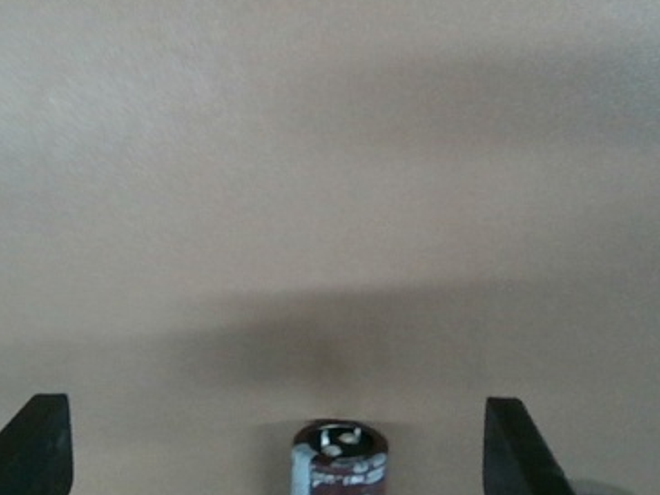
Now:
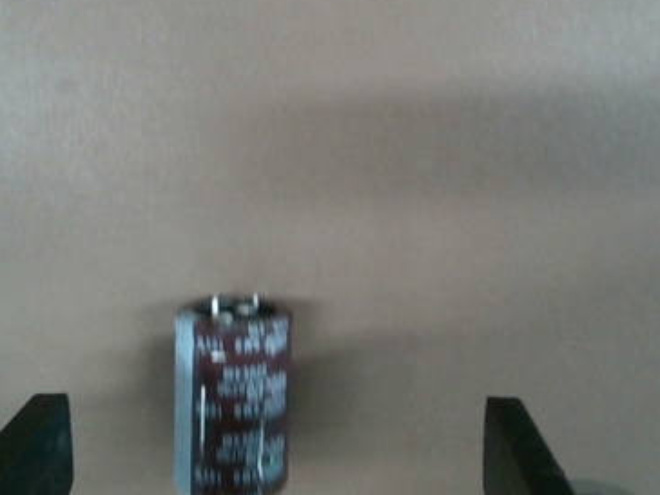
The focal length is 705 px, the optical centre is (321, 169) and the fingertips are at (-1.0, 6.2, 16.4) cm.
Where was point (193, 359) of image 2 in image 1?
[309, 489]
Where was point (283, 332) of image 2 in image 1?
[381, 466]
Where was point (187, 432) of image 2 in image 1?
out of view
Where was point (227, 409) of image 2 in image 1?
out of view
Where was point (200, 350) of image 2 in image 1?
[315, 483]
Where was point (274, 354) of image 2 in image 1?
[374, 484]
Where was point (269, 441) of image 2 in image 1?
out of view
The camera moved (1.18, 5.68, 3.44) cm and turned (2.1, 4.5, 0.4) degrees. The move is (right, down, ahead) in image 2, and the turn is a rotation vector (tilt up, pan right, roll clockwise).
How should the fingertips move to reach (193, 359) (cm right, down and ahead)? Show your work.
Same point in image 1: (309, 489)
Lens distortion: small
With the camera's turn undone = (309, 489) rotated by (-2.1, -4.5, -0.4) degrees = (255, 522)
Parallax in y = 522 - 359 = 163 px
Pixels from centre = 522 - 169 = 353 px
Depth = (focal length × move down - pixels from centre × move ahead) / parallax = (705 × 5.68 - 353 × 3.44) / 163 = (4004.4 - 1214.32) / 163 = 2790.08 / 163 = 17.1 cm
Right of the camera = (x - centre x) × depth / focal length = (193 - 321) × 17.1 / 705 = -3.1 cm
Down from the camera = (y - centre y) × depth / focal length = (359 - 169) × 17.1 / 705 = 4.6 cm
Offset = (right, down, depth) - fingertips = (-3.1, 4.6, 17.1) - (-1.0, 6.2, 16.4) = (-2.1, -1.6, 0.7) cm
If I closed now, would that point be between the fingertips? maybe
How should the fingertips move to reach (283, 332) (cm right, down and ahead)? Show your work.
Same point in image 1: (381, 466)
Lens distortion: small
With the camera's turn undone = (381, 466) rotated by (-2.1, -4.5, -0.4) degrees = (328, 496)
Parallax in y = 496 - 332 = 164 px
Pixels from centre = 496 - 169 = 327 px
Depth = (focal length × move down - pixels from centre × move ahead) / parallax = (705 × 5.68 - 327 × 3.44) / 164 = (4004.4 - 1124.88) / 164 = 2879.52 / 164 = 17.6 cm
Right of the camera = (x - centre x) × depth / focal length = (283 - 321) × 17.6 / 705 = -0.9 cm
Down from the camera = (y - centre y) × depth / focal length = (332 - 169) × 17.6 / 705 = 4.1 cm
Offset = (right, down, depth) - fingertips = (-0.9, 4.1, 17.6) - (-1.0, 6.2, 16.4) = (0.1, -2.1, 1.2) cm
If I closed now, would that point be between the fingertips? no
